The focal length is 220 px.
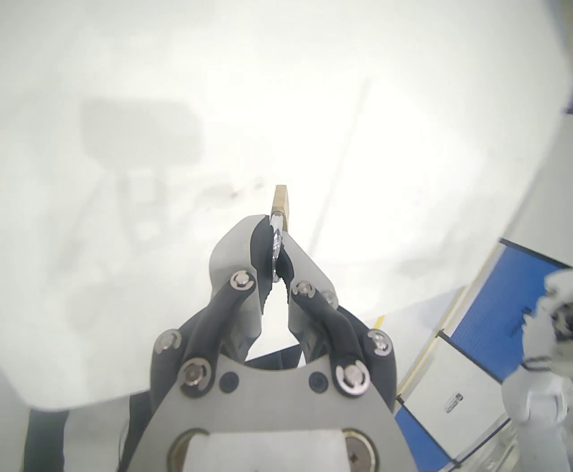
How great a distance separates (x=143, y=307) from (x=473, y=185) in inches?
21.30

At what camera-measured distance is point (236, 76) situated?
151 millimetres

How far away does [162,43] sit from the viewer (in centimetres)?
12.6

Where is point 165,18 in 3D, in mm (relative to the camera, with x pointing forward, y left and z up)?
(120, 69, 134)

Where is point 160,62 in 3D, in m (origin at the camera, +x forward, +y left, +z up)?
(0.129, 0.075, 0.111)

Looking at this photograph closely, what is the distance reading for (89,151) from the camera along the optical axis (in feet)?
0.44

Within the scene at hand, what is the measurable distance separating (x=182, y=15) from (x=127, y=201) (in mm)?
128

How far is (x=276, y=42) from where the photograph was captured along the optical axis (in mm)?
152

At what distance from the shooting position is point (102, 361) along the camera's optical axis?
20.3 cm

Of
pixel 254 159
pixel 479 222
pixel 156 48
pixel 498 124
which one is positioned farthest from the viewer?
pixel 479 222

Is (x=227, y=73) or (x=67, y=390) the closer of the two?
(x=227, y=73)

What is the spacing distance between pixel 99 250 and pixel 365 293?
1.219 feet

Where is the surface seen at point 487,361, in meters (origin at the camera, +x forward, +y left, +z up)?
(2.533, -2.708, -1.620)

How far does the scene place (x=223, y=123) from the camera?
0.16m

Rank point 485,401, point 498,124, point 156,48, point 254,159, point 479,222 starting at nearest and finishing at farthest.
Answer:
point 156,48, point 254,159, point 498,124, point 479,222, point 485,401

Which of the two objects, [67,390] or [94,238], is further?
[67,390]

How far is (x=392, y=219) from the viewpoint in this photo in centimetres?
30.7

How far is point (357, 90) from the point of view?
19.6cm

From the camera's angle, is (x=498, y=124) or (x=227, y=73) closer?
(x=227, y=73)

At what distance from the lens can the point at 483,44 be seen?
0.788 feet

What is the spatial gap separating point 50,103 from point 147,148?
57mm

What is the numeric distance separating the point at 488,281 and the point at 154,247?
12.151 ft

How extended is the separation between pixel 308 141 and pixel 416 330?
3.19 metres
